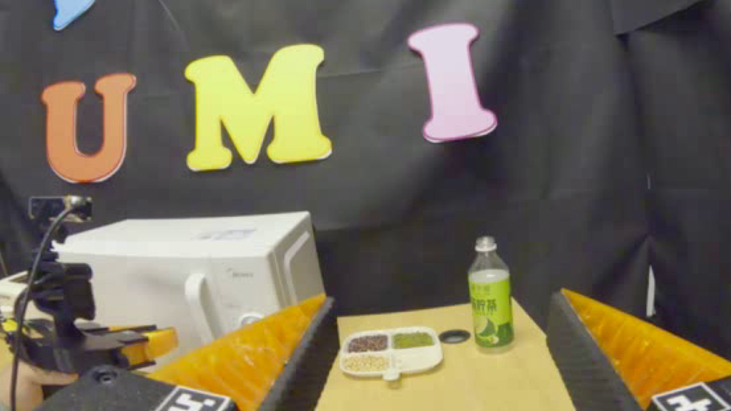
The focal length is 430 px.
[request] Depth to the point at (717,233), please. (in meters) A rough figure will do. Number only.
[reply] 0.60
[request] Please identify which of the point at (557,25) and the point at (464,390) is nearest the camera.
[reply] point at (464,390)
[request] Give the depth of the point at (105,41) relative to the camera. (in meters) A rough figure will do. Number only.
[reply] 0.88
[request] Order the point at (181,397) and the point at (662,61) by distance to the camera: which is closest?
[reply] point at (181,397)
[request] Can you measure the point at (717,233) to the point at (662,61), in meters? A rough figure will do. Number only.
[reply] 0.42
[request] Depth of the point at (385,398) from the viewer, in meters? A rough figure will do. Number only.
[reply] 0.54
